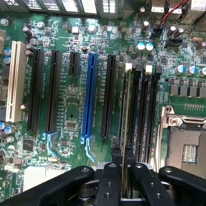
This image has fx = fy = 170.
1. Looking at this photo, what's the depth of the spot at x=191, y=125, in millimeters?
182 millimeters
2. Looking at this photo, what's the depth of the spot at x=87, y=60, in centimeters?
19.1 centimeters
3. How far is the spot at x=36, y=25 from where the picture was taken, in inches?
7.6 inches
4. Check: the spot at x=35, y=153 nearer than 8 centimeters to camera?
nope
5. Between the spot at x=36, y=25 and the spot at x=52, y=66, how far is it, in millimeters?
54 millimeters
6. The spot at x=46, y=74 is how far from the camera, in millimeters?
193 millimeters
